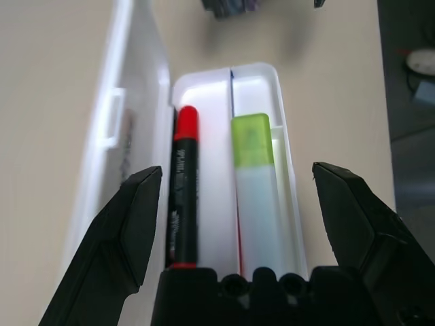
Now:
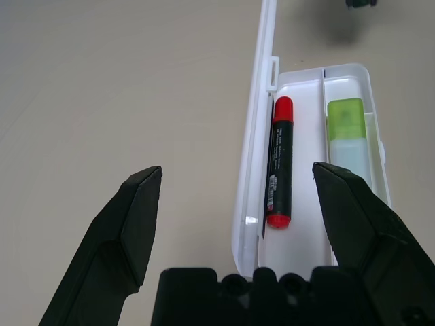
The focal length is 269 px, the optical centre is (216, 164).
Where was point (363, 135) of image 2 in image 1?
[271, 160]
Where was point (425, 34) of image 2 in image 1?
[333, 27]
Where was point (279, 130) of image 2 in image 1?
[180, 152]
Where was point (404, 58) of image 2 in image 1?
[314, 55]
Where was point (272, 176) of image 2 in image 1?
[174, 213]
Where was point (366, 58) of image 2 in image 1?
[277, 54]
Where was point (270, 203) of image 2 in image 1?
[172, 248]
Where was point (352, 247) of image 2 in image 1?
on the gripper
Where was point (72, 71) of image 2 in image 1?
out of view
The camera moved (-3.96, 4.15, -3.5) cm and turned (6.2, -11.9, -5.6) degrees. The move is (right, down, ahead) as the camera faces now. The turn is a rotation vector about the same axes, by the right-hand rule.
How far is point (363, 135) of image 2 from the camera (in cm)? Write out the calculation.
Same point in image 1: (271, 160)
Lens distortion: small
With the camera's turn undone = (271, 160) rotated by (-6.2, 11.9, 5.6) degrees = (332, 199)
Disparity in y = 199 − 135 = 64 px
Pixels from centre = 199 − 164 = 35 px
Depth = (focal length × move down − pixels from centre × move ahead) / disparity = (269 × 4.15 − 35 × (-3.5)) / 64 = (1116.35 − (-122.5)) / 64 = 1238.85 / 64 = 19.4 cm
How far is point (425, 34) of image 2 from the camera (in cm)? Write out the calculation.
Same point in image 1: (333, 27)
Lens distortion: small
With the camera's turn undone = (333, 27) rotated by (-6.2, 11.9, 5.6) degrees = (412, 63)
Disparity in y = 63 − 34 = 29 px
Pixels from centre = 63 − 164 = -101 px
Depth = (focal length × move down − pixels from centre × move ahead) / disparity = (269 × 4.15 − (-101) × (-3.5)) / 29 = (1116.35 − 353.5) / 29 = 762.85 / 29 = 26.3 cm
